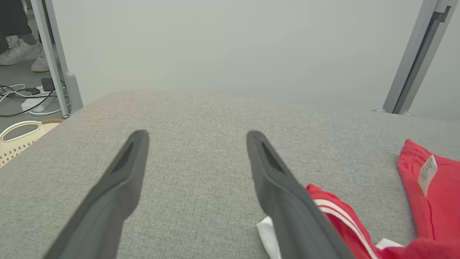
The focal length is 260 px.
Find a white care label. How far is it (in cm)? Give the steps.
Location: (429, 168)
Endpoints: (421, 188), (434, 157)
Apparent size = √((434 − 421)² + (188 − 157)²) = 34 px
Actual size ≈ 3.0 cm
Depth = focal length × actual size / apparent size = 260 × 3.0 / 34 = 22.9 cm
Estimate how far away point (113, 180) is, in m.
0.078
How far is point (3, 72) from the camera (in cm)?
151.2
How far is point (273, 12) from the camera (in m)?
0.620
